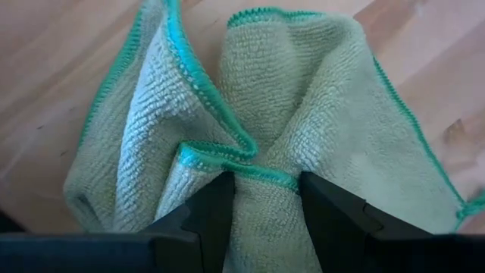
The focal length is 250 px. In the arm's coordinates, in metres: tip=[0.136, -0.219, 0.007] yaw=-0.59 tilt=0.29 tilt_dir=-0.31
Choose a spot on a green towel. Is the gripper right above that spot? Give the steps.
Green towel: at (261, 199)
Where the gripper would land: (267, 181)
Error right in the image ~ -0.006 m
Error up in the image ~ -0.004 m
Image right, in the arm's axes = (cos(yaw), sin(yaw)) = (cos(-0.59), sin(-0.59)) = (0.831, -0.556)
Image up, in the arm's axes = (-sin(yaw), cos(yaw)) = (0.556, 0.831)
Move = error right * image right + error up * image up = -0.006 * (0.831, -0.556) + (-0.004) * (0.556, 0.831) = (-0.007, 0.000) m
New position = tip + move = (0.136, -0.219) + (-0.007, 0.000) = (0.129, -0.219) m
Length of the move = sqrt((-0.007)**2 + 0.000**2) = 0.007 m
Lined up (within 0.02 m)? 0.007 < 0.02, so yes
